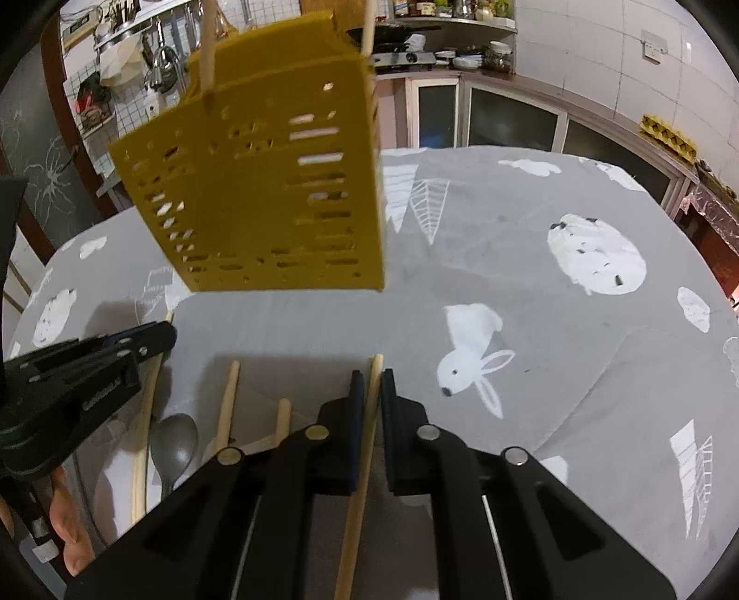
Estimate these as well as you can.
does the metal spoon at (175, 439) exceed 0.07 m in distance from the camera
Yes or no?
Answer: Yes
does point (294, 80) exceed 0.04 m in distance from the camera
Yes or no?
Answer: Yes
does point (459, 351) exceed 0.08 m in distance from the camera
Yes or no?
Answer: Yes
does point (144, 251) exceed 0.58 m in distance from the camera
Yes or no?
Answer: No
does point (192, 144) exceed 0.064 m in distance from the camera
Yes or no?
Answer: Yes
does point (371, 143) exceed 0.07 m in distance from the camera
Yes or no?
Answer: Yes
